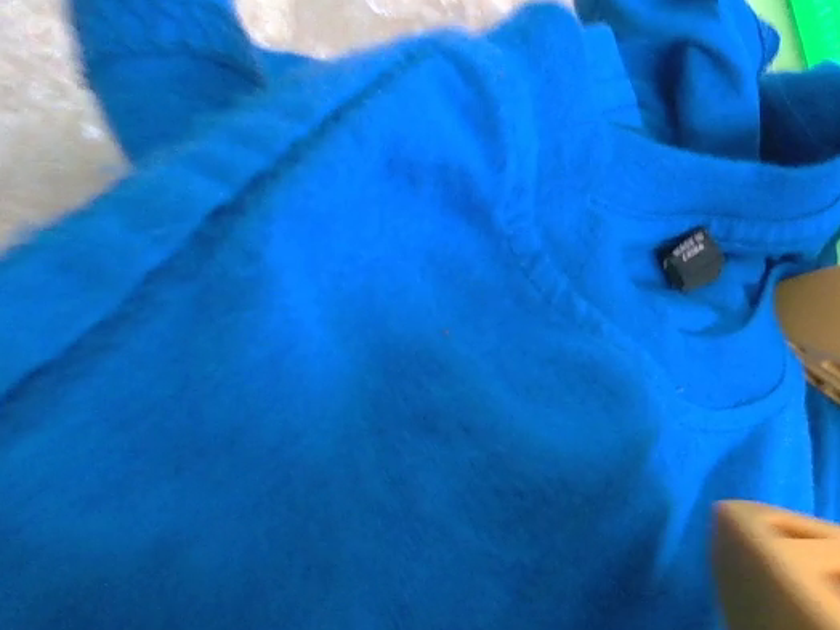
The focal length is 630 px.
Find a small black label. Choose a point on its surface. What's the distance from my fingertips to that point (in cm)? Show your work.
Where the fingertips would meet: at (511, 531), depth ≈ 9.4 cm
Small black label: at (688, 258), depth ≈ 15.3 cm
Forward = object depth − fingertip depth = 15.3 − 9.4 = 5.9 cm
Right of the fingertips ≈ 4.4 cm
Down from the fingertips ≈ -4.5 cm
Total distance = √(forward² + right² + down²) = √(5.9² + 4.4² + (-4.5)²) = 8.6 cm
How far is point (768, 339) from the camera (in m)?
0.166
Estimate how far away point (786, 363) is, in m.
0.166
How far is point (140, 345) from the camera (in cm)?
6.7
